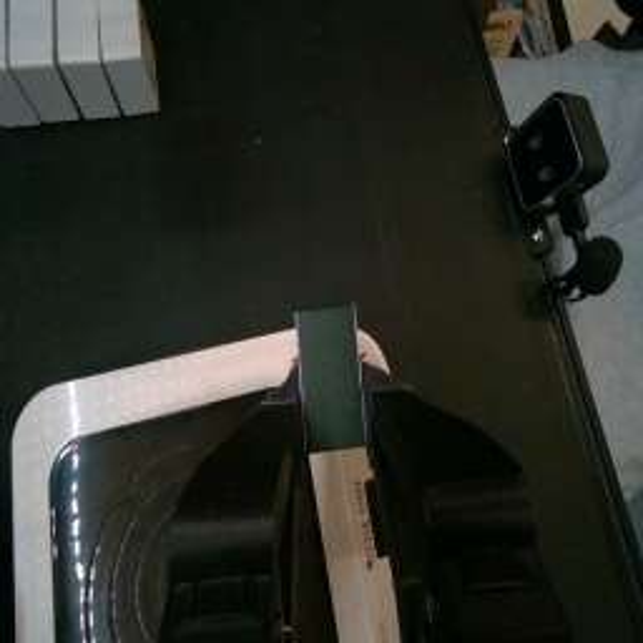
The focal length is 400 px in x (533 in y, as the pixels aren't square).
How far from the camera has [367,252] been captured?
0.768 ft

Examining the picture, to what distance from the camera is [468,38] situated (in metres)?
0.278

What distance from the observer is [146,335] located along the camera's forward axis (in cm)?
20.7

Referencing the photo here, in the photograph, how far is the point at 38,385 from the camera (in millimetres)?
194

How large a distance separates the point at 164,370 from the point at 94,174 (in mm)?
103

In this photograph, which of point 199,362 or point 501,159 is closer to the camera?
point 199,362

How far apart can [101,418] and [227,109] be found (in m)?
0.152

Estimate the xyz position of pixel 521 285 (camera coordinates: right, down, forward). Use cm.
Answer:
(12.3, -1.8, 24.4)

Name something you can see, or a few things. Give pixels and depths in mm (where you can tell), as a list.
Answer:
- stove [56,423]: 175 mm
- pale block [350,533]

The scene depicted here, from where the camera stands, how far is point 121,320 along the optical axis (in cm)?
20.7

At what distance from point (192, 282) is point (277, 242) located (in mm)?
51

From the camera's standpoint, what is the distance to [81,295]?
0.680 feet

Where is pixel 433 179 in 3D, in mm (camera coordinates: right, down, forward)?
(70, -69, 250)

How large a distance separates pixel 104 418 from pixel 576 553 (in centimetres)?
25.2

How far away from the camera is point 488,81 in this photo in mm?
272

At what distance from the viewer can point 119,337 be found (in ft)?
0.672
